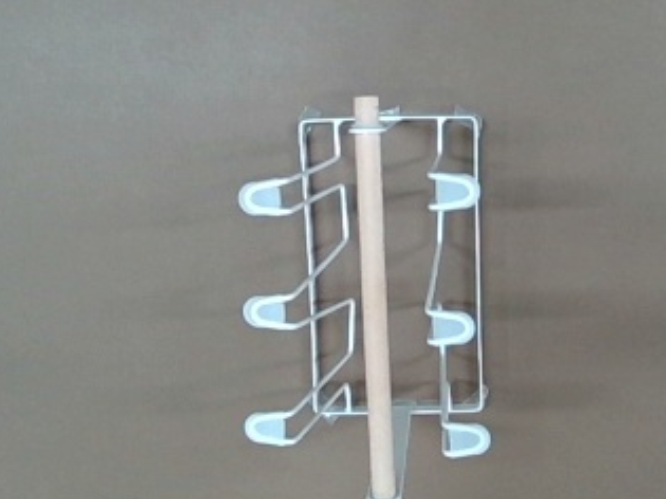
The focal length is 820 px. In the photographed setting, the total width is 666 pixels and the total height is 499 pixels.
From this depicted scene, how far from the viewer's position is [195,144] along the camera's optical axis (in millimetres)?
639

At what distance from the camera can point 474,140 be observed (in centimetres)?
60.2

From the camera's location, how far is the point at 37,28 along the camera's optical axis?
64.1 cm

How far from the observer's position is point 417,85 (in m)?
0.61

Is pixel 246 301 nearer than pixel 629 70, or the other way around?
pixel 629 70

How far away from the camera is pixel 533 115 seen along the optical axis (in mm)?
598

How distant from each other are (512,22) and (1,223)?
0.42 meters

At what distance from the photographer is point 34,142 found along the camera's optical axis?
657 mm

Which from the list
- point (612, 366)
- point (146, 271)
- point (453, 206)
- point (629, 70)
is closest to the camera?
point (453, 206)

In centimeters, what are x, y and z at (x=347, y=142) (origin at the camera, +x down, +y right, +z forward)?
(-8.0, 1.2, 61.9)

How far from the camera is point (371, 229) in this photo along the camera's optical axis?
0.45 meters

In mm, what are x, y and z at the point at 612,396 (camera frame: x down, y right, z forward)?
(116, 220, 626)

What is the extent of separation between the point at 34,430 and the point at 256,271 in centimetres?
22.9

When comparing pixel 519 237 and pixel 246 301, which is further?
pixel 246 301

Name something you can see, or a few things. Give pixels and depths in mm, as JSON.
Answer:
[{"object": "cup holder", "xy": [379, 449], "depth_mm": 471}]

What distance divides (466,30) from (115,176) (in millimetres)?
289

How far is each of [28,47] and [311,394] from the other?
13.27 inches

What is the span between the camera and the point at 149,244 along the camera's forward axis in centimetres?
65.8
